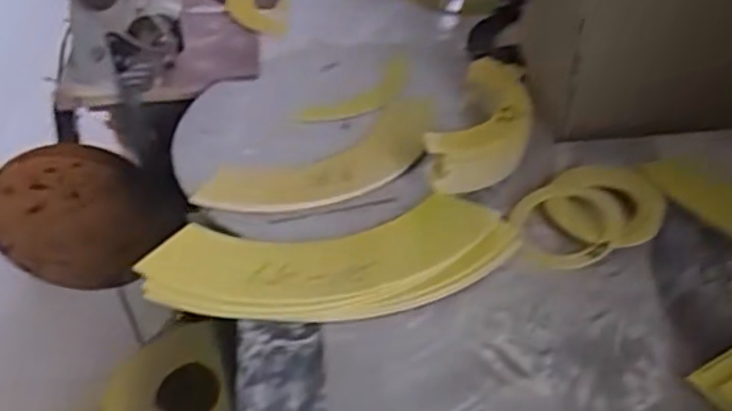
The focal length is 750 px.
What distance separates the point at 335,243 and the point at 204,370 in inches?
17.73

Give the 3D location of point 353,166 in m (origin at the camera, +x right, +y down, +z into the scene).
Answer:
(-0.014, -0.043, 0.823)

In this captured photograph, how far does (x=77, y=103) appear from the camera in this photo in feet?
3.330

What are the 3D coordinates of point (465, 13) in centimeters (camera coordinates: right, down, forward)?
(16.6, -32.0, 125.2)

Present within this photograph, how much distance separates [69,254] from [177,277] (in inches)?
28.82

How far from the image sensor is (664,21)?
809 mm

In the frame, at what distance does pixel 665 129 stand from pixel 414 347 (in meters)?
0.475

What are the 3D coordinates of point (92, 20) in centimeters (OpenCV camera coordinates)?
(-34.8, -23.6, 95.7)

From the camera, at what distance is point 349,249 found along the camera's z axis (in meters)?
0.711

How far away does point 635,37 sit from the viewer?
826 mm

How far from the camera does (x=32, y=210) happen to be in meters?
1.291

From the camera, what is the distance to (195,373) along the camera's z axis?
106.6 centimetres

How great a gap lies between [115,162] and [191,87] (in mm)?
332

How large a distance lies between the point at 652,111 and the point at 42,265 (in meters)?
1.045

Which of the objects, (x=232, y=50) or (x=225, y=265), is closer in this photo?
(x=225, y=265)

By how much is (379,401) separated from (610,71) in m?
0.473

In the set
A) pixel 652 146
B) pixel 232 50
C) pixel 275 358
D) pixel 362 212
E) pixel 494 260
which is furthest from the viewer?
pixel 232 50

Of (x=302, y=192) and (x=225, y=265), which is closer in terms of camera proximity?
(x=225, y=265)

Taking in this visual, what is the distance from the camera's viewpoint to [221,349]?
43.25 inches

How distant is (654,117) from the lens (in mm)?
902

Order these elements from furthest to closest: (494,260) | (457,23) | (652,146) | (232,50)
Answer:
(457,23)
(232,50)
(652,146)
(494,260)

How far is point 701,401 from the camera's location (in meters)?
0.598

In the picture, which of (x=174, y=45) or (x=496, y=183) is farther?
(x=174, y=45)
